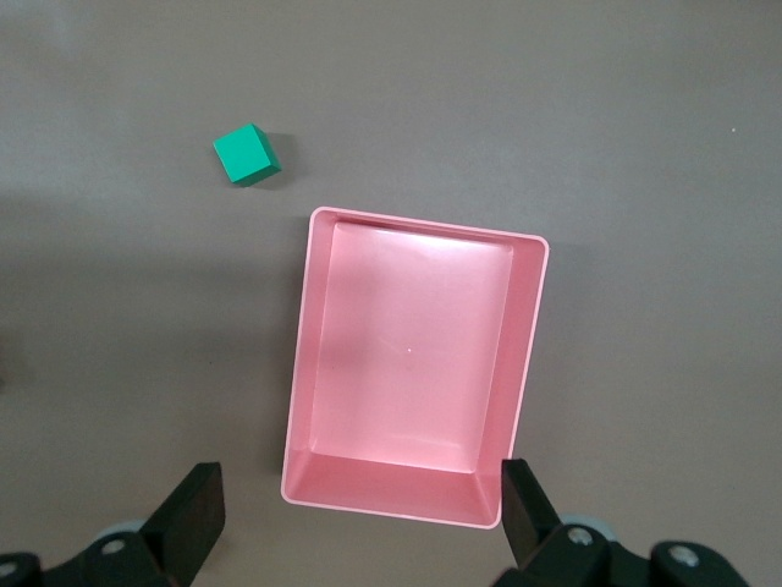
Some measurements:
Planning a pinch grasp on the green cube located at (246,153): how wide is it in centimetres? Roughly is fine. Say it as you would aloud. Six centimetres.
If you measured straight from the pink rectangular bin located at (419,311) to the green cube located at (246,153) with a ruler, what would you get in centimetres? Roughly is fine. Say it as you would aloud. Twenty-seven centimetres.
